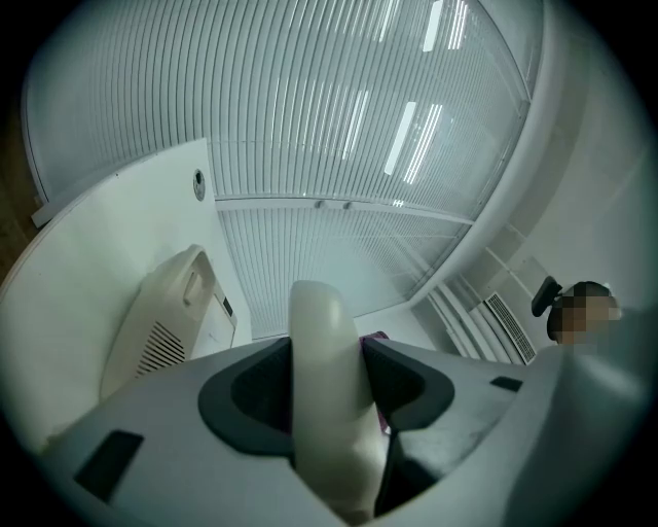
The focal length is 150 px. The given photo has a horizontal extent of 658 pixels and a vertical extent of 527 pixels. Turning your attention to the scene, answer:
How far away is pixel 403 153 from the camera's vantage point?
1.590 ft

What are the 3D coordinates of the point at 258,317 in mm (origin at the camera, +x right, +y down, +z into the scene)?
(-483, 353, 931)

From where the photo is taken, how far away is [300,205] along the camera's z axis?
1.575 ft

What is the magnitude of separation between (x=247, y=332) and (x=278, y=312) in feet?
1.010

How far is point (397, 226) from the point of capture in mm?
777

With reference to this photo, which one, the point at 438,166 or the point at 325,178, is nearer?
the point at 325,178

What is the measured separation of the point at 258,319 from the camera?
3.100ft

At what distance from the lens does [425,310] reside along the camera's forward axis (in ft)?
6.146

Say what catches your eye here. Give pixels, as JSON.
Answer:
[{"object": "cream handset", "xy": [320, 340]}]

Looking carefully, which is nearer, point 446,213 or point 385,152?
point 385,152

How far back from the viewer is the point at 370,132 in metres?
0.398

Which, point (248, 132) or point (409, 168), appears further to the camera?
point (409, 168)

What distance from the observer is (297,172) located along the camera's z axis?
427 mm

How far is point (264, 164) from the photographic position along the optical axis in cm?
37.6

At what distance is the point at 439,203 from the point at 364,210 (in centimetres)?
50.9

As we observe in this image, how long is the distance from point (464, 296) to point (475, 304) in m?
0.192

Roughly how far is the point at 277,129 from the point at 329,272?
67.3 cm

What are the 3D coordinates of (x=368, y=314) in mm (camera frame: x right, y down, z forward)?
(376, 533, 1562)
